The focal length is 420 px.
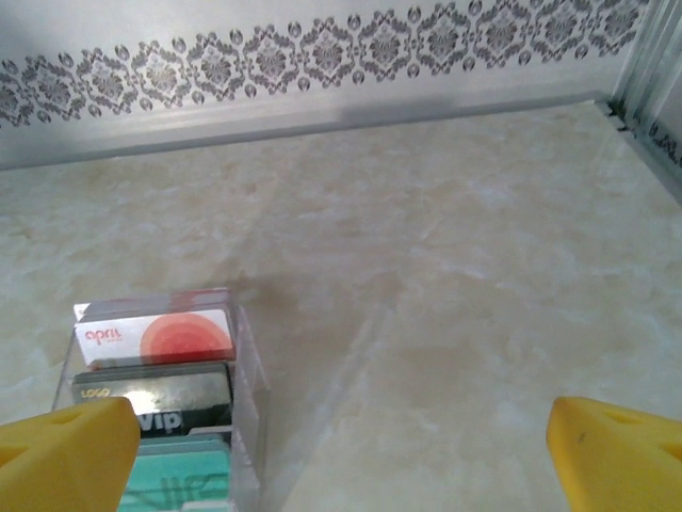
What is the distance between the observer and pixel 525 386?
25.9 cm

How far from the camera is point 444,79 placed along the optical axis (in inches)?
17.92

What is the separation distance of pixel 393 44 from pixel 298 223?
21.5cm

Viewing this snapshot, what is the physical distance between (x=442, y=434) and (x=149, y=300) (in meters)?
0.19

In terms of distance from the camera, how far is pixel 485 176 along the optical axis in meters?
0.39

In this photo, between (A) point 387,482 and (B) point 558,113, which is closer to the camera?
(A) point 387,482

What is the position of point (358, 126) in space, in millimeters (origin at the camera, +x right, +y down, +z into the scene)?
(20, -157, 491)

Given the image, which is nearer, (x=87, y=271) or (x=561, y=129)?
(x=87, y=271)

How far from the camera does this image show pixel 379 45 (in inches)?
16.77

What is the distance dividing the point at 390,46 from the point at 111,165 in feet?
1.08

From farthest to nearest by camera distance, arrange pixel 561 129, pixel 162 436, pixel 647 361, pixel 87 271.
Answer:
1. pixel 561 129
2. pixel 87 271
3. pixel 647 361
4. pixel 162 436

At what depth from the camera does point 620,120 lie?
461 millimetres

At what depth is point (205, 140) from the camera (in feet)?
1.61

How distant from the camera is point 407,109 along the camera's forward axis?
0.48 m

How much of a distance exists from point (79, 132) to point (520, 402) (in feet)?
1.72

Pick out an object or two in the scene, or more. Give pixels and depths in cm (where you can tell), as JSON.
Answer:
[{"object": "clear plastic tiered stand", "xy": [247, 376]}, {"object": "teal card", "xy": [176, 475], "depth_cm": 20.4}, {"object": "dark card", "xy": [171, 397], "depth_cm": 22.2}]

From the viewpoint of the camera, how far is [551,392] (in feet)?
0.84

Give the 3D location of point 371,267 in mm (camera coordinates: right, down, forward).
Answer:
(24, 5, 334)
